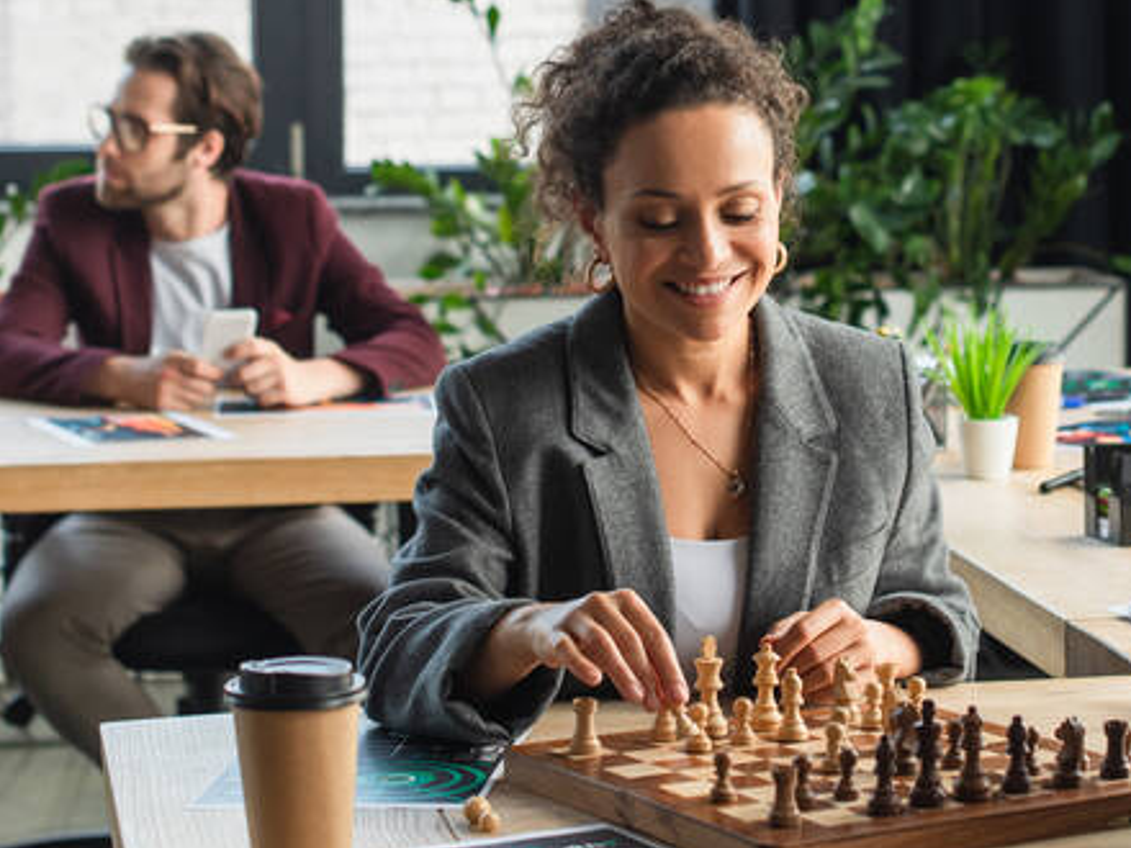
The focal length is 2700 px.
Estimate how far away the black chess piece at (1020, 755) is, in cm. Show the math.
Edge pixels: (1020, 715), (1011, 795)
Real size ≈ 4.9 cm
Size in pixels = √((1020 − 1011)² + (795 − 715)²) = 81 px
Depth = focal length × real size ÷ size in pixels = 2700 × 4.9 ÷ 81 = 163.3 cm
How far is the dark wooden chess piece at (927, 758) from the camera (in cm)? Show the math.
Edge pixels: (927, 719), (927, 808)
Real size ≈ 5.2 cm
Size in pixels = 808 − 719 = 89 px
Depth = focal length × real size ÷ size in pixels = 2700 × 5.2 ÷ 89 = 157.8 cm
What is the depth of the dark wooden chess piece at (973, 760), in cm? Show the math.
Edge pixels: (973, 707), (972, 803)
Real size ≈ 5.6 cm
Size in pixels = √((973 − 972)² + (803 − 707)²) = 96 px
Depth = focal length × real size ÷ size in pixels = 2700 × 5.6 ÷ 96 = 157.5 cm
